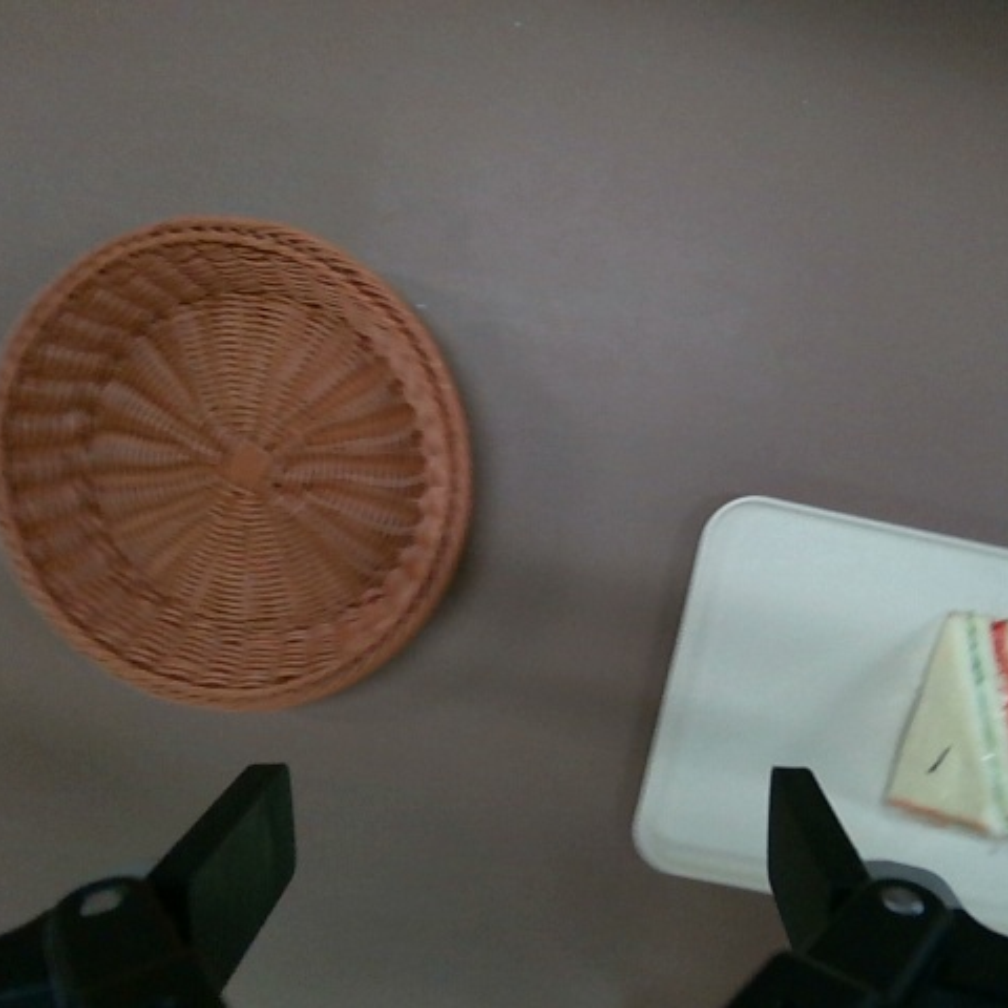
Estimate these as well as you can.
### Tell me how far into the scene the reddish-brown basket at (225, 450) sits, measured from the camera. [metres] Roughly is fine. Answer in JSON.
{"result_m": 0.52}

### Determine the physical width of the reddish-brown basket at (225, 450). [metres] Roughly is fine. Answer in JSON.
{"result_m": 0.29}

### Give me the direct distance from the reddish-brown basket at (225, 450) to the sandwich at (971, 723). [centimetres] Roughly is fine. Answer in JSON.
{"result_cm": 50}

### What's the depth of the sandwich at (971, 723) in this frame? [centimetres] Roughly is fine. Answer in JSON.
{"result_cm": 50}

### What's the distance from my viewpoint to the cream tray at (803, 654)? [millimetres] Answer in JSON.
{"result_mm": 546}

